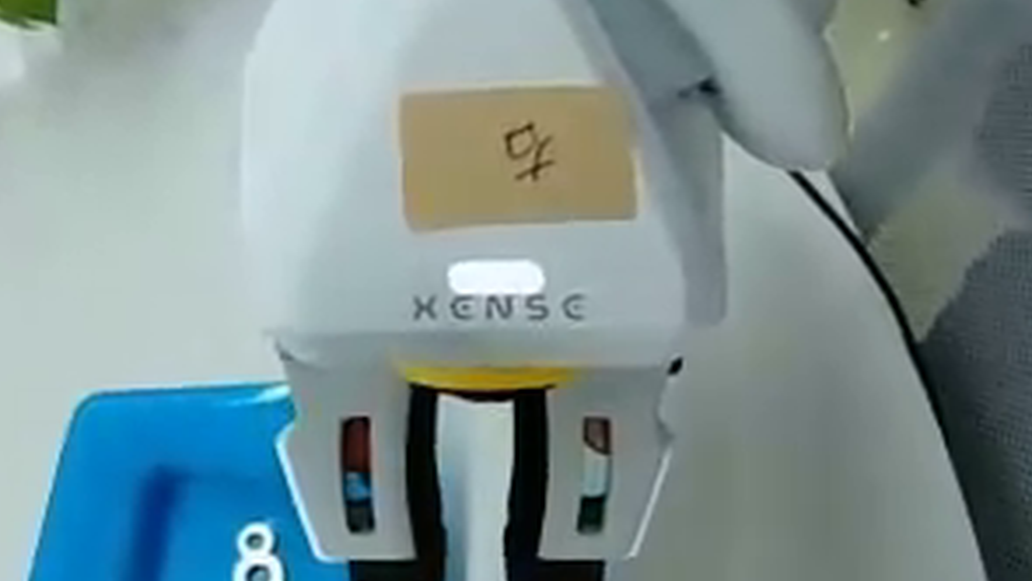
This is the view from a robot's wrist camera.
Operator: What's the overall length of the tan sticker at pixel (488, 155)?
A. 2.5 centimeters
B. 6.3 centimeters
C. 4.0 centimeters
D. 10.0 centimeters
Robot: A
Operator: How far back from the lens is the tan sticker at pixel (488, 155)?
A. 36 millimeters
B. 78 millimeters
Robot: B
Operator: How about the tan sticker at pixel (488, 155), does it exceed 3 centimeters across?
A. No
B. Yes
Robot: A
